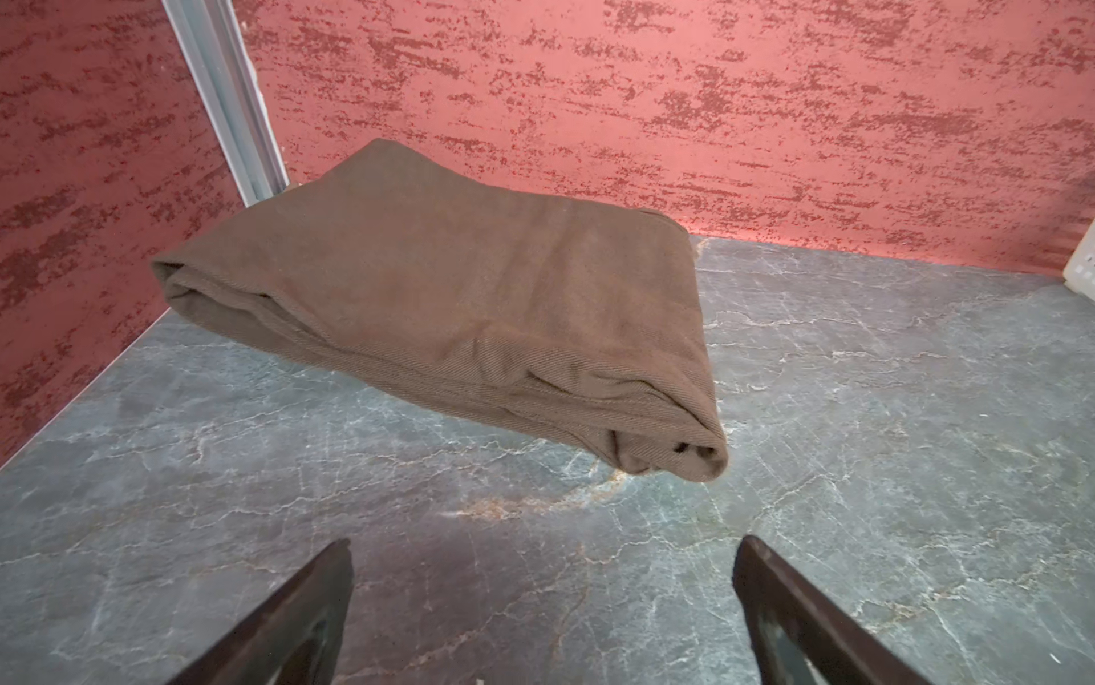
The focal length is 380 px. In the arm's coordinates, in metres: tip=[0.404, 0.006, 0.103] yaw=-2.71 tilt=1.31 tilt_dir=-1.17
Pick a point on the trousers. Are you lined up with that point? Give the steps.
Trousers: pixel (451, 303)
Where the gripper would land if lowered vertically: (515, 656)
Error right in the image ≈ -0.053 m
Error up in the image ≈ 0.172 m
Image right, in the arm's axes = (cos(yaw), sin(yaw)) = (cos(-2.71), sin(-2.71)) = (-0.908, -0.418)
Image up, in the arm's axes = (-sin(yaw), cos(yaw)) = (0.418, -0.908)
Move = error right · image right + error up · image up = -0.053 · (-0.908, -0.418) + 0.172 · (0.418, -0.908) = (0.120, -0.134) m
New position = tip + move = (0.404, 0.006) + (0.120, -0.134) = (0.524, -0.128) m
Length of the move = √(0.120² + (-0.134)²) = 0.180 m
Lined up (within 0.02 m)? 0.180 ≥ 0.02, so no
